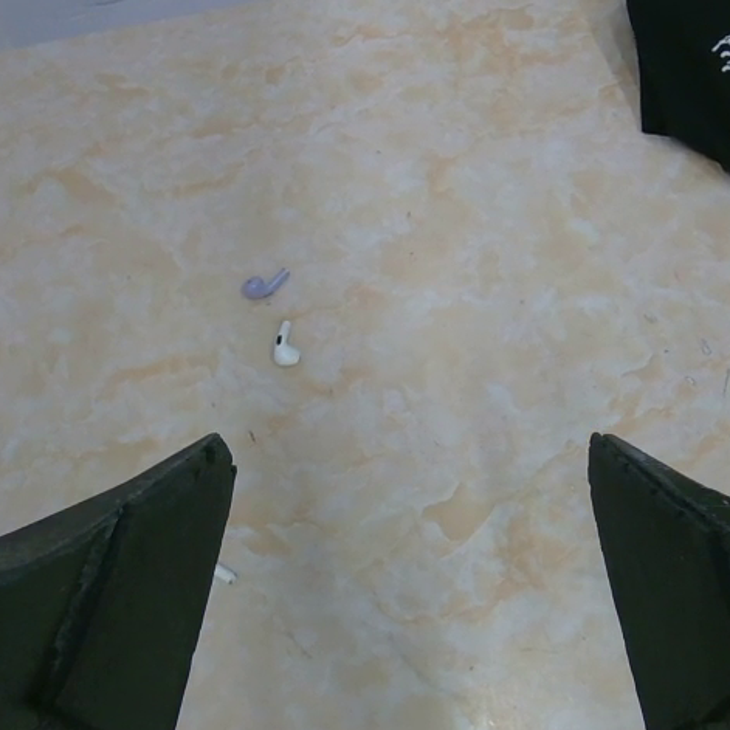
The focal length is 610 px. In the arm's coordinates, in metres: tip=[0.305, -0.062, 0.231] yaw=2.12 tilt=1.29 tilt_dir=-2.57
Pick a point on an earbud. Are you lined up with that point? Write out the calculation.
Earbud: pixel (284, 355)
Where the gripper would land if it went straight down: (439, 560)
Offset right in the picture ≈ -0.097 m
Offset up in the picture ≈ 0.124 m
Picture right, in the arm's axes = (cos(yaw), sin(yaw)) = (cos(2.12), sin(2.12)) = (-0.522, 0.853)
Picture up, in the arm's axes = (-sin(yaw), cos(yaw)) = (-0.853, -0.522)
Move = offset right × picture right + offset up × picture up = -0.097 × (-0.522, 0.853) + 0.124 × (-0.853, -0.522) = (-0.055, -0.147) m
Target = tip + move = (0.305, -0.062) + (-0.055, -0.147) = (0.250, -0.209) m
Length of the move = √((-0.055)² + (-0.147)²) = 0.157 m
Lined up (within 0.02 m)? 0.157 ≥ 0.02, so no
